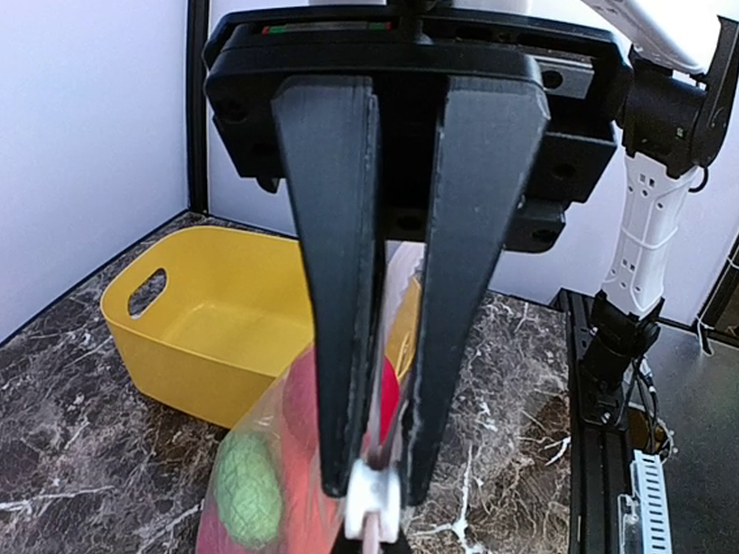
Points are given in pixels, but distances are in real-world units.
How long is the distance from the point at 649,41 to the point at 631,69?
220 millimetres

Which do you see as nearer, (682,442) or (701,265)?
(682,442)

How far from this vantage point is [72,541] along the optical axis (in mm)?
281

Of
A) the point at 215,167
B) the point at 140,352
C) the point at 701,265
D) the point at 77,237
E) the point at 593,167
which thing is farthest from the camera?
the point at 215,167

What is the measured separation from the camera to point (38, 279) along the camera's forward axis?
1.723 feet

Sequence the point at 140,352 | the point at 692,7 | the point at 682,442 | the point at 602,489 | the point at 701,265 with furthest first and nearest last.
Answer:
1. the point at 701,265
2. the point at 682,442
3. the point at 602,489
4. the point at 140,352
5. the point at 692,7

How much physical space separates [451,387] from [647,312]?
1.540 ft

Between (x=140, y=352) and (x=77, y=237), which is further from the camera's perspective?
(x=77, y=237)

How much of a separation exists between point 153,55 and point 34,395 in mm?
558

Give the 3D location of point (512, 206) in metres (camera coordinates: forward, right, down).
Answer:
(0.073, 0.024, -0.012)

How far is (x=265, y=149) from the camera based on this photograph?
10.7cm

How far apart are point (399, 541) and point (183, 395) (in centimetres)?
37.8

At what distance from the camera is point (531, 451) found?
0.443 m

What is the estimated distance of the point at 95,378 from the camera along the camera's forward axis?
0.441 metres

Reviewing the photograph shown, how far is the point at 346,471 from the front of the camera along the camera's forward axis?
7.2 centimetres

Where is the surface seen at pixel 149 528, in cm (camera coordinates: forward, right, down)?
(31.4, -19.2, 21.9)

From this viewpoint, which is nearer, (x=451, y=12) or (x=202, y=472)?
(x=451, y=12)

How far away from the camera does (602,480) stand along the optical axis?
41.8 cm

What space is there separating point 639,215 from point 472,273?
0.384m

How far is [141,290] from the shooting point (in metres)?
0.592

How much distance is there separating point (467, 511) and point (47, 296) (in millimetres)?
631

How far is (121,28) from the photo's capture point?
541 mm

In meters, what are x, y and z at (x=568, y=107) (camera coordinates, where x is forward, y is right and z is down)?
(0.094, 0.047, -0.040)
